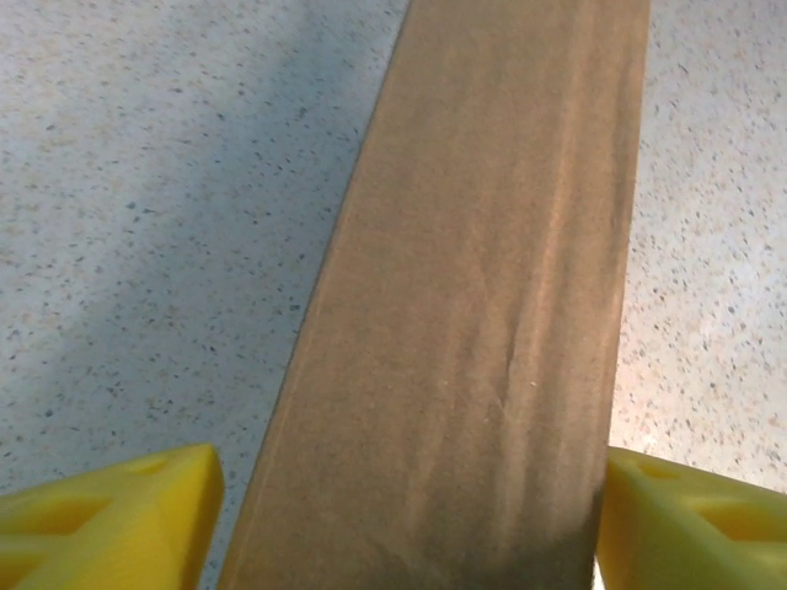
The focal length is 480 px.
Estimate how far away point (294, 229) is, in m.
0.258
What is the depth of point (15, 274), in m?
0.238
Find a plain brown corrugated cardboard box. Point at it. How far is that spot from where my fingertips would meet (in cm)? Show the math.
Where the fingertips would meet: at (399, 470), depth ~ 9.3 cm
Plain brown corrugated cardboard box: at (433, 455), depth ~ 7.9 cm
Forward = object depth - fingertip depth = 7.9 - 9.3 = -1.4 cm
Right of the fingertips ~ 0.5 cm
Down from the fingertips ~ -0.8 cm
Straight-line distance = sqrt(forward**2 + right**2 + down**2) = sqrt((-1.4)**2 + 0.5**2 + (-0.8)**2) = 1.7 cm
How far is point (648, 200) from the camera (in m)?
0.283
